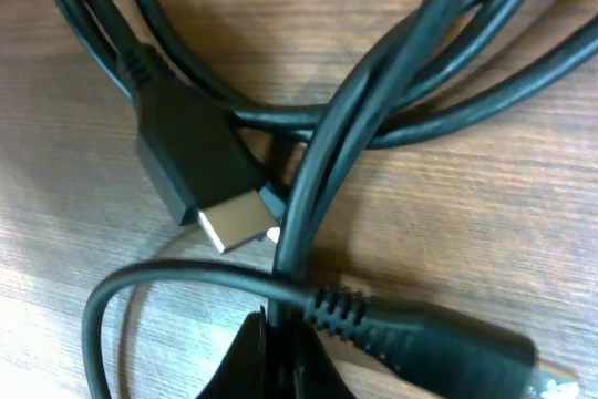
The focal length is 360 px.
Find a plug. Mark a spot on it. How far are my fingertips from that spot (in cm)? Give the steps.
Where the fingertips would meet: at (278, 330), depth ≈ 9.5 cm
Plug: at (207, 177), depth ≈ 8.2 cm
Forward = object depth - fingertip depth = 8.2 - 9.5 = -1.3 cm
Right of the fingertips ≈ -1.6 cm
Down from the fingertips ≈ -3.9 cm
Total distance = √(forward² + right² + down²) = √((-1.3)² + (-1.6)² + (-3.9)²) = 4.4 cm
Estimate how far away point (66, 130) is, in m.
0.116
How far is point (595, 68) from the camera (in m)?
0.069
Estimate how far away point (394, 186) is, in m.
0.085
